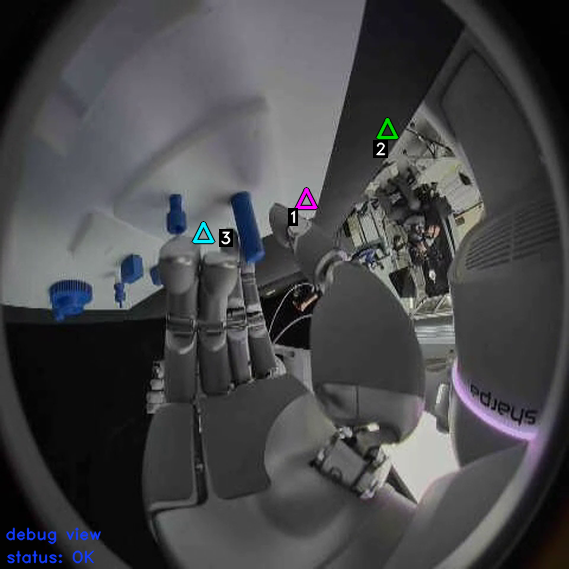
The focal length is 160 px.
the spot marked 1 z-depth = 0.168 m
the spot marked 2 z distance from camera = 0.097 m
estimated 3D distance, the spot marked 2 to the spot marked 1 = 0.103 m
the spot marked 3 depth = 0.145 m
